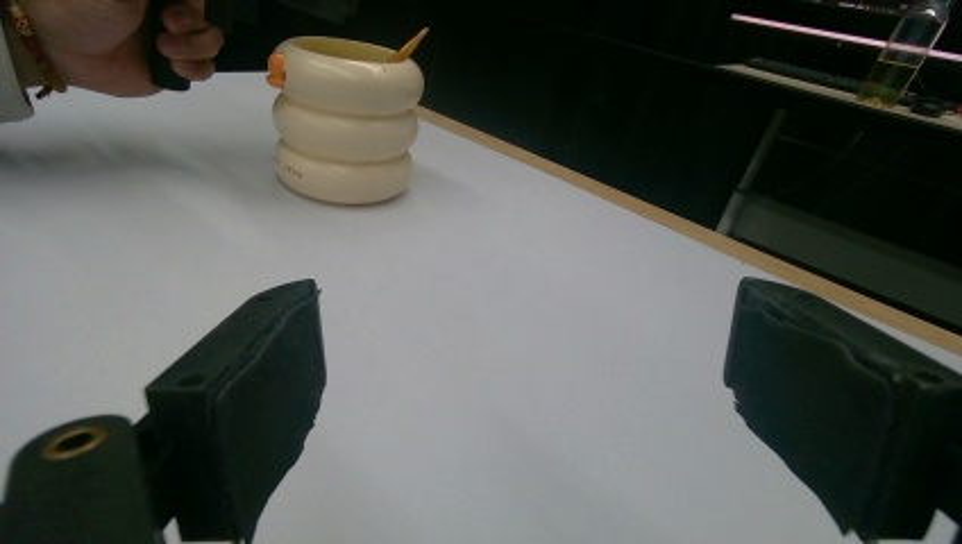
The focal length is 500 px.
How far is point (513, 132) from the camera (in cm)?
167.4
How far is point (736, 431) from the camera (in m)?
0.23
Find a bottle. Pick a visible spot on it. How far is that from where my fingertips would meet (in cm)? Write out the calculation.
Where the fingertips would meet: at (519, 300), depth ~ 11.2 cm
Bottle: at (906, 41), depth ~ 99.2 cm
Forward = object depth - fingertip depth = 99.2 - 11.2 = 88.0 cm
Right of the fingertips ~ 85.2 cm
Down from the fingertips ~ -47.2 cm
Straight-line distance = sqrt(forward**2 + right**2 + down**2) = sqrt(88.0**2 + 85.2**2 + (-47.2)**2) = 131.3 cm
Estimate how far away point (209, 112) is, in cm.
47.0
